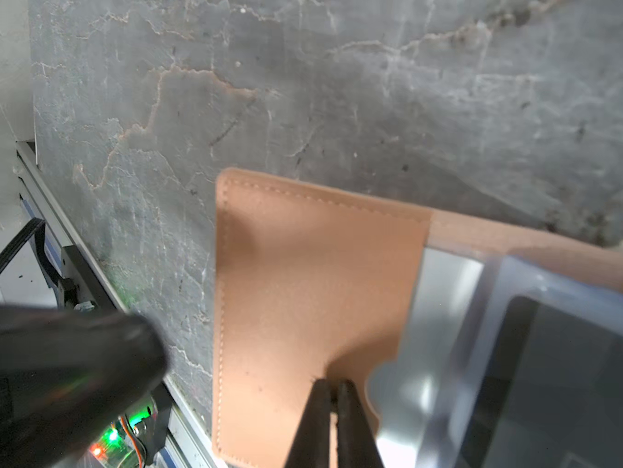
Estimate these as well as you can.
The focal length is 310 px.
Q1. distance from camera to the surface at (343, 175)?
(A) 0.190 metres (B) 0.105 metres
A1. B

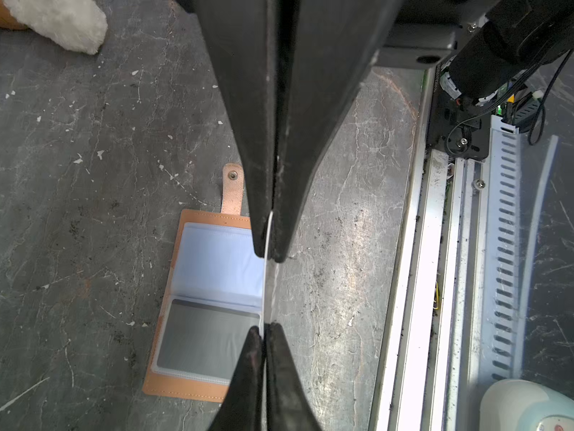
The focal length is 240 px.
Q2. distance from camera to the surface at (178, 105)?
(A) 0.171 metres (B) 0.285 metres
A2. B

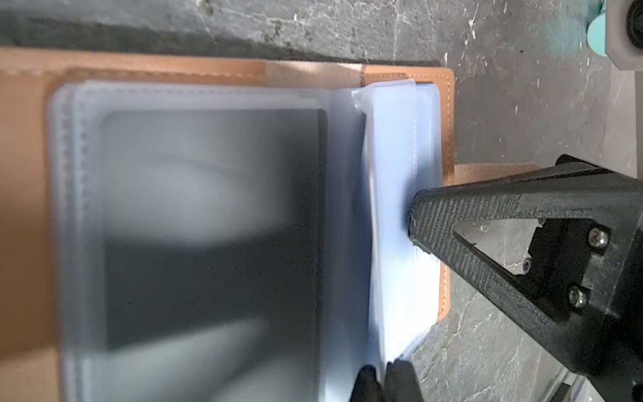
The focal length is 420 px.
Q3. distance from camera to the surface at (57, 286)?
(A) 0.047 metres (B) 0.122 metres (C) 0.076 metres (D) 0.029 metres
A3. C

